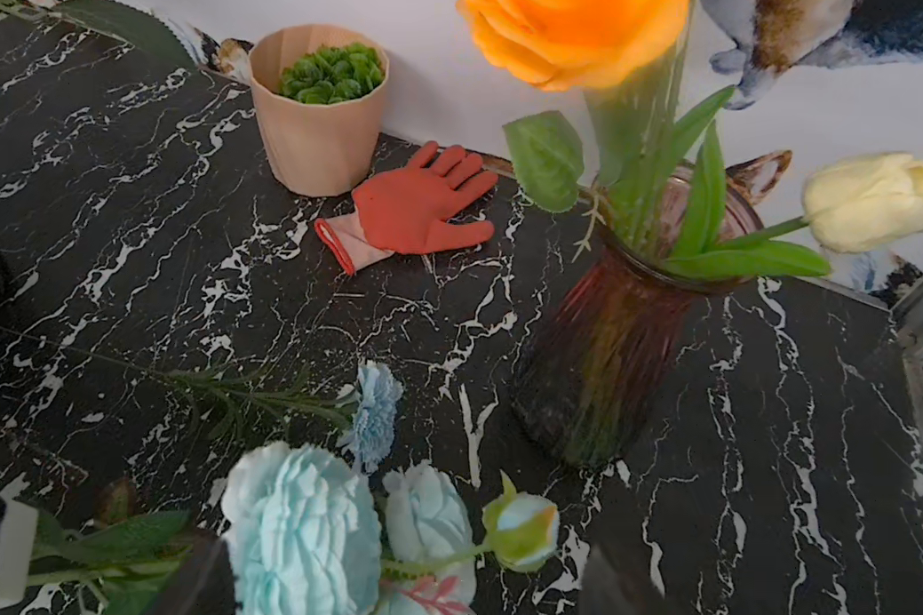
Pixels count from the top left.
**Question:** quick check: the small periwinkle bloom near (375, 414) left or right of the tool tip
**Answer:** Left.

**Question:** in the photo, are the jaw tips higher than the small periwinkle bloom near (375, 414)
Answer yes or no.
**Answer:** No.

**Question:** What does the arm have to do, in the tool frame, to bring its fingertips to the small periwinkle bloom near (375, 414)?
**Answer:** Left by 27 mm, then down by 209 mm, then forward by 260 mm.

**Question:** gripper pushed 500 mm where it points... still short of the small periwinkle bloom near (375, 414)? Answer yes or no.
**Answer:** No.

